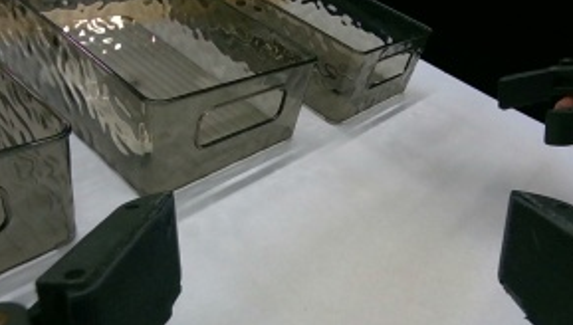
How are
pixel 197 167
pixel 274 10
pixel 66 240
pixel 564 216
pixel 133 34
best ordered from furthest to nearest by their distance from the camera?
pixel 133 34 > pixel 274 10 > pixel 197 167 > pixel 66 240 > pixel 564 216

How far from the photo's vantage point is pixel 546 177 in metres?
0.440

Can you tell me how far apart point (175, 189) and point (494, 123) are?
39.7 cm

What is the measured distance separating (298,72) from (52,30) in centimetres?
16.4

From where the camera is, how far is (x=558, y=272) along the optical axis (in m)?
0.078

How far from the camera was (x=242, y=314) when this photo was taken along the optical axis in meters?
0.238

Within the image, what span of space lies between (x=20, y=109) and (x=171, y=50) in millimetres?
232

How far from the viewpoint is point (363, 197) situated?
34.3 cm

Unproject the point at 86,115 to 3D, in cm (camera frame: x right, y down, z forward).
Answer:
(-13.4, -3.1, 29.8)

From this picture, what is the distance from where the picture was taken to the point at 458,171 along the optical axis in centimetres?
40.7

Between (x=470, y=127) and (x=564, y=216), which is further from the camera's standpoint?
(x=470, y=127)

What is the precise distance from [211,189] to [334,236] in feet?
0.308

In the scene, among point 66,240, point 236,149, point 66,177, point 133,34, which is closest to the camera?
point 66,177

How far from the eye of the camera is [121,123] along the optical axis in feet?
0.878

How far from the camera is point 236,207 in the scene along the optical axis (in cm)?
30.2

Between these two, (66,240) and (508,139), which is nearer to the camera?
(66,240)

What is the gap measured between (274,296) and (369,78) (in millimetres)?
243

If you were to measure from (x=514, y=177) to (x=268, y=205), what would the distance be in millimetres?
269

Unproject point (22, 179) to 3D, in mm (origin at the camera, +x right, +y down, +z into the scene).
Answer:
(-119, 8, 199)

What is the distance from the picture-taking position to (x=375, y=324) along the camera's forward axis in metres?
0.251

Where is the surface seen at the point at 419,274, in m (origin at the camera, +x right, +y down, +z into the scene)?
(0.093, 0.078, 0.291)

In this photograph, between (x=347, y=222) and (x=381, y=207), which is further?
(x=381, y=207)

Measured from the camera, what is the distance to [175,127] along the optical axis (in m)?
0.261
